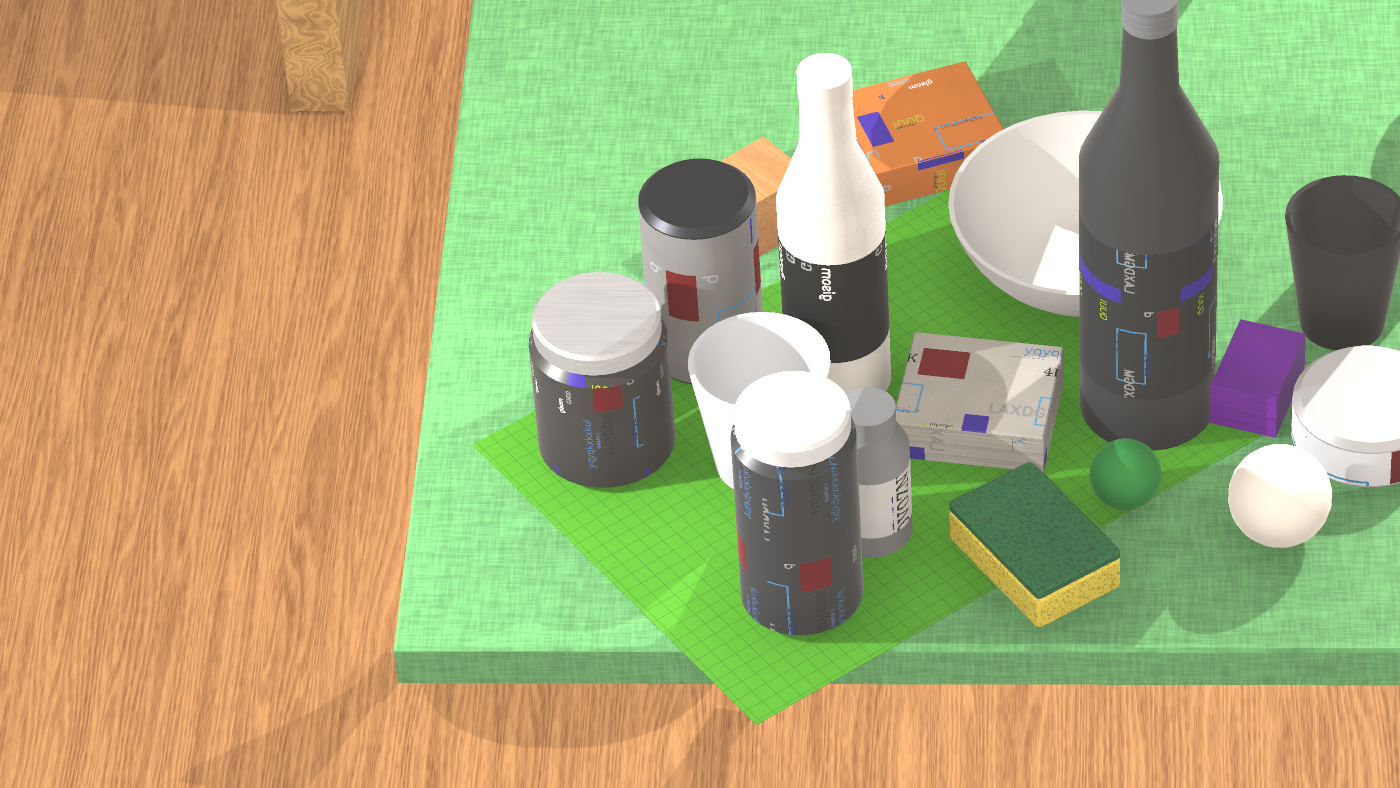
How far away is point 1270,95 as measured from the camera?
332.8 centimetres

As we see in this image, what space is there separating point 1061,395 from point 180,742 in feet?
3.235

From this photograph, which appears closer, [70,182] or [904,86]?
[904,86]

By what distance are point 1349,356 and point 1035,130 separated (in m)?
0.251

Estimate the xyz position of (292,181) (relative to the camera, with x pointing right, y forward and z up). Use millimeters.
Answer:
(-318, 4337, 166)

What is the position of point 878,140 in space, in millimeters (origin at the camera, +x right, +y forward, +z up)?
(105, 3274, 149)

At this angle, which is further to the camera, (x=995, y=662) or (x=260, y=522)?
(x=260, y=522)

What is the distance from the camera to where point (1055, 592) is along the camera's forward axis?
3.014 m

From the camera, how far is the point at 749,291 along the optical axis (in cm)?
313.6

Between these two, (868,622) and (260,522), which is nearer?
(868,622)

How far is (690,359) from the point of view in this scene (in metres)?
3.077

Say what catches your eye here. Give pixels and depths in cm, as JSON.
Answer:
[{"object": "box", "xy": [980, 400], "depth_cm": 311.4}, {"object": "ball", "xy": [1280, 495], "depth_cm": 302.0}]

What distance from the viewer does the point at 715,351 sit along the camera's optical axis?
3.101 m

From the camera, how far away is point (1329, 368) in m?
3.109

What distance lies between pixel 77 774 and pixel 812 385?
43.25 inches

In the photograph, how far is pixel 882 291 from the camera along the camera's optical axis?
10.199ft

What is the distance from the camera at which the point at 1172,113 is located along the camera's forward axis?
297.3 cm

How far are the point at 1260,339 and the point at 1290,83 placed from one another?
256mm
